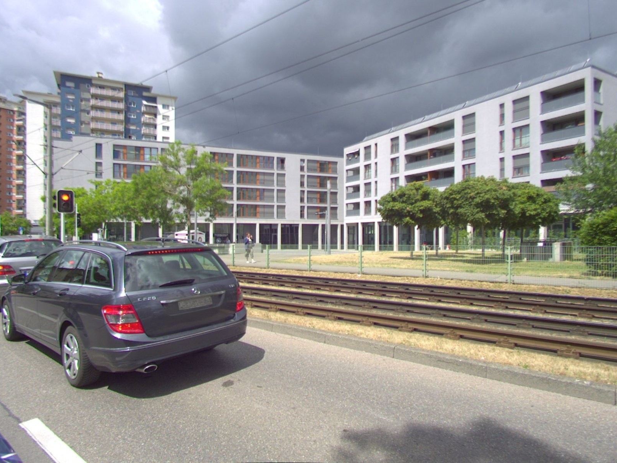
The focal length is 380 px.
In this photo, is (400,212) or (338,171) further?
(338,171)

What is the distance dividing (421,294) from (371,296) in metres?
1.25

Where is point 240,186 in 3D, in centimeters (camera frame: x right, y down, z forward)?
(-1158, -749, 6494)

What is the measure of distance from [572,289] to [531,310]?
2921 mm

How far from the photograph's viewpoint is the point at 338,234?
73.0m

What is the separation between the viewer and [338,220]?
239ft

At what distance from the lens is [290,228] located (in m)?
73.7

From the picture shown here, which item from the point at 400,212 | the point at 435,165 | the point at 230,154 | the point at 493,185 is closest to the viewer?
the point at 493,185

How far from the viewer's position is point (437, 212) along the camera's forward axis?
826 inches

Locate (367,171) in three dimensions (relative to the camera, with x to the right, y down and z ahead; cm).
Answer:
(913, -905, 6088)

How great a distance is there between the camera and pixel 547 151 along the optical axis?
39379 millimetres

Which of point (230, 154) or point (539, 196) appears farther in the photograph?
point (230, 154)

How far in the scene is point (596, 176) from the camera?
19393 mm

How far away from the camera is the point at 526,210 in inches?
808

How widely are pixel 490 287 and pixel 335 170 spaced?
6280 cm

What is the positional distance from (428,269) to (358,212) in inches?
1864

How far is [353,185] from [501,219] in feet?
153

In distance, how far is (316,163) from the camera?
71.3 m

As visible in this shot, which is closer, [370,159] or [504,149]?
[504,149]

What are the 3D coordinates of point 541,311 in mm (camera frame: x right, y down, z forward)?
(4769, 1598, 8254)

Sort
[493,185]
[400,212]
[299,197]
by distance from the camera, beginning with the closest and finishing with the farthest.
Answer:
[493,185]
[400,212]
[299,197]

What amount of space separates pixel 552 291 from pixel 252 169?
58926mm

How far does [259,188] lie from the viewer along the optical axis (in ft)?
218
